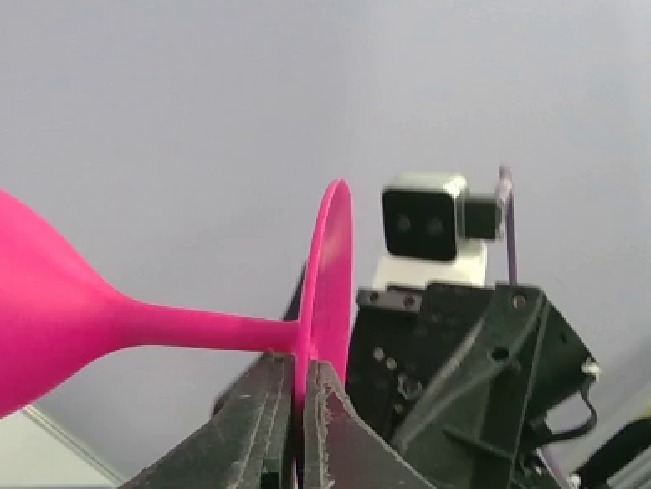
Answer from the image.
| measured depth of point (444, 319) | 0.315 m |
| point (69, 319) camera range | 0.154 m |
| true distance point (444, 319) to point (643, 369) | 0.661 m |
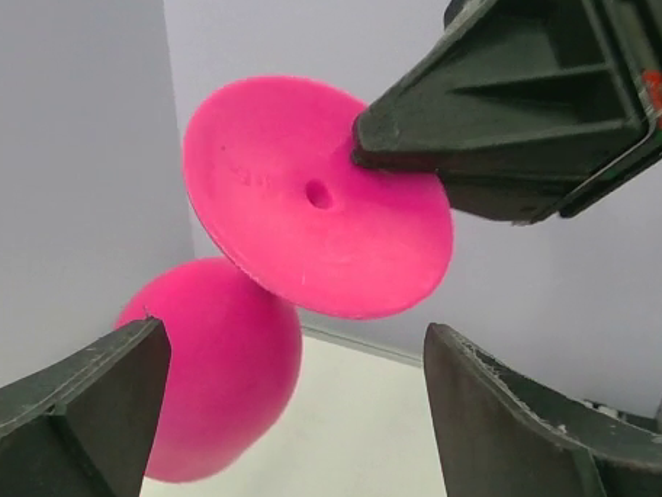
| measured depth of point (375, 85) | 0.727 m |
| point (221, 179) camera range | 0.133 m |
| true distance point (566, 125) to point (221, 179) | 0.106 m |
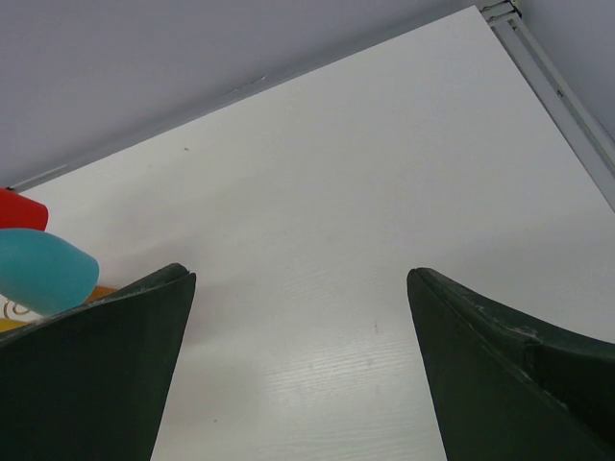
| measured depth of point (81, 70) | 0.674 m |
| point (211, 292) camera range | 0.559 m |
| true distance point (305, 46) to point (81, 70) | 0.409 m |
